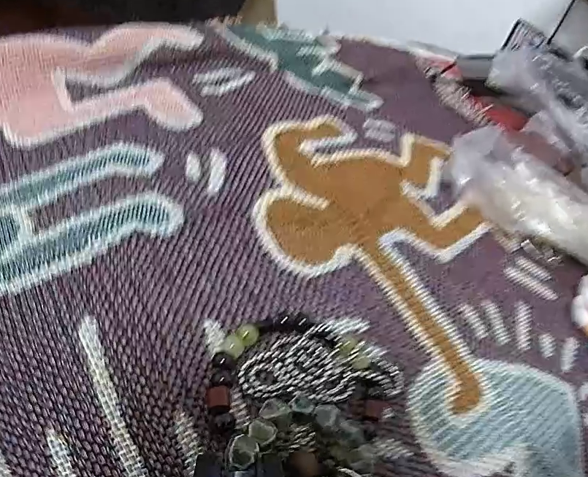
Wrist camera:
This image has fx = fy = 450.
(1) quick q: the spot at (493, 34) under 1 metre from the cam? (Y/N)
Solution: Y.
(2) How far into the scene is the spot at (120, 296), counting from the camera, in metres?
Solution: Roughly 0.160 metres.
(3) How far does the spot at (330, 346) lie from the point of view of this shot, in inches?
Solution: Roughly 6.6 inches.
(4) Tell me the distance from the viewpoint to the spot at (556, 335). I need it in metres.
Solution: Roughly 0.227 metres.
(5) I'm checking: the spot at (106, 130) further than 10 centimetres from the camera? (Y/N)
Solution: Y.
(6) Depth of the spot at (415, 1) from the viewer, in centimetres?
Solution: Roughly 83.9 centimetres.
